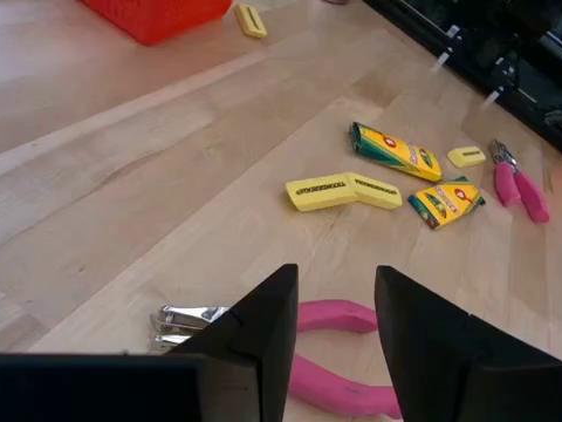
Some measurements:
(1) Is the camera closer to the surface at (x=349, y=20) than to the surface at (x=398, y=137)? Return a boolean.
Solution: false
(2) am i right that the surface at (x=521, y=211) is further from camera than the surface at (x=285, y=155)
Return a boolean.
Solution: true
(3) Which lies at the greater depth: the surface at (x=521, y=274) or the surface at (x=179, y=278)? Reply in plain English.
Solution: The surface at (x=521, y=274) is the farther one.
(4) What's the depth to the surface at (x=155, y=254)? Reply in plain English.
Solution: The depth is 21.3 centimeters.
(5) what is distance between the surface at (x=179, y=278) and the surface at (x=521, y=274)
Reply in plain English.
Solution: 32.3 centimeters
